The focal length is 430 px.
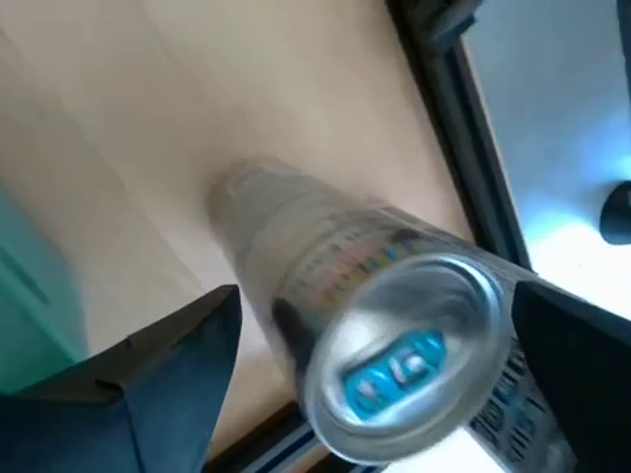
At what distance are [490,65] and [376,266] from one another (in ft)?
0.62

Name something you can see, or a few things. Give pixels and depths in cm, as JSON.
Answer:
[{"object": "upright silver can", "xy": [308, 250], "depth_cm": 10.2}]

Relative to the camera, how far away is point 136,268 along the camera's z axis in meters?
0.20

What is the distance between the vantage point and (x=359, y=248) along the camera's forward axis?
0.303 ft

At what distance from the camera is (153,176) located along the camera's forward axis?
18.9 centimetres

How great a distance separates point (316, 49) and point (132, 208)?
110 mm

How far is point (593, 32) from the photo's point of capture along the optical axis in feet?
0.81

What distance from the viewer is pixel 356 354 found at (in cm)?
8.9

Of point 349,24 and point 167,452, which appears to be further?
point 349,24

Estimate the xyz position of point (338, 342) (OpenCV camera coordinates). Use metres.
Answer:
(0.005, 0.022, 0.087)

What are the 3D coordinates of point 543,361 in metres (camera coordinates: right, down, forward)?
(0.050, 0.028, 0.091)

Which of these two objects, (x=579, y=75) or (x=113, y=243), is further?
(x=579, y=75)

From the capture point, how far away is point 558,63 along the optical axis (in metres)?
0.24

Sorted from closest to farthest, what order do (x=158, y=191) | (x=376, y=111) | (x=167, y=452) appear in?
(x=167, y=452) < (x=158, y=191) < (x=376, y=111)

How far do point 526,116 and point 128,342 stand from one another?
250 mm

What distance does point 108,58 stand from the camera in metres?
0.17

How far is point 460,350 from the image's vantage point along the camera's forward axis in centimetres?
9.8

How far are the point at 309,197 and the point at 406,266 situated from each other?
2.00 inches
